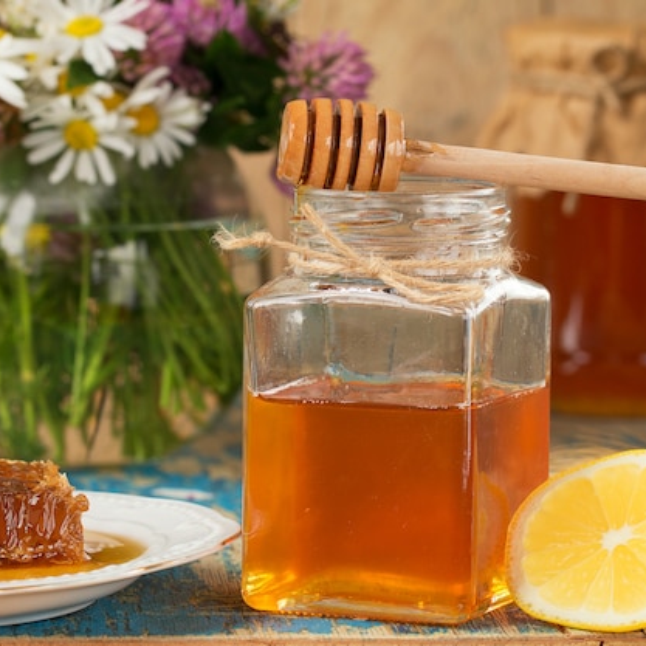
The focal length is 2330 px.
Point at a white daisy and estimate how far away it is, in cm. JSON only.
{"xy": [76, 141], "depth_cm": 81.5}
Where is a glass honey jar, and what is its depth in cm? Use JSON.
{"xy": [391, 408], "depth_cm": 63.8}
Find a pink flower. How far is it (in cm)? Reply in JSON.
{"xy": [327, 68], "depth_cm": 84.1}
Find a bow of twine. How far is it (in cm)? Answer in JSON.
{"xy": [375, 264], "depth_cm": 63.9}
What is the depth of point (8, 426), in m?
0.833
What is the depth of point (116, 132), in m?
0.820
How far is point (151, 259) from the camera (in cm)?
82.5
